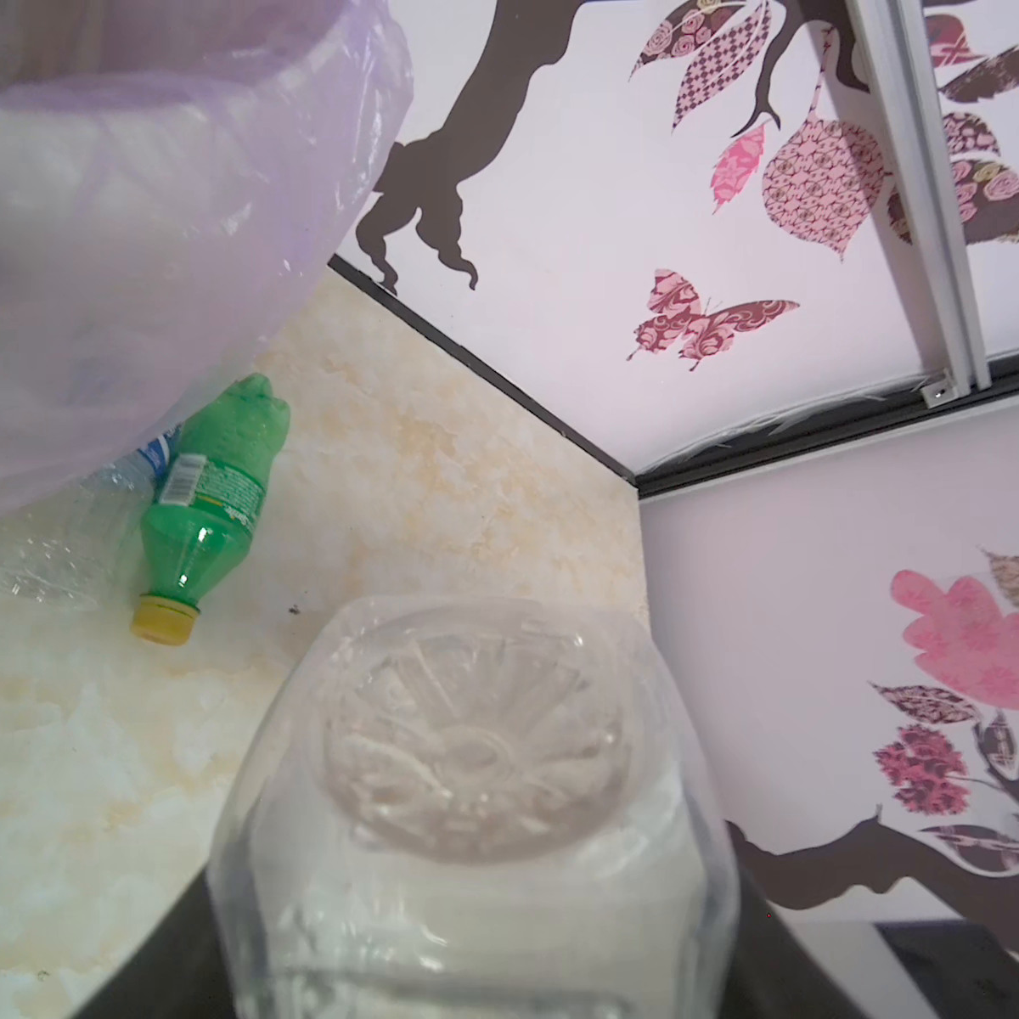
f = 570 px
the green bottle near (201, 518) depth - 32 cm
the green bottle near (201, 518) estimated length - 16 cm
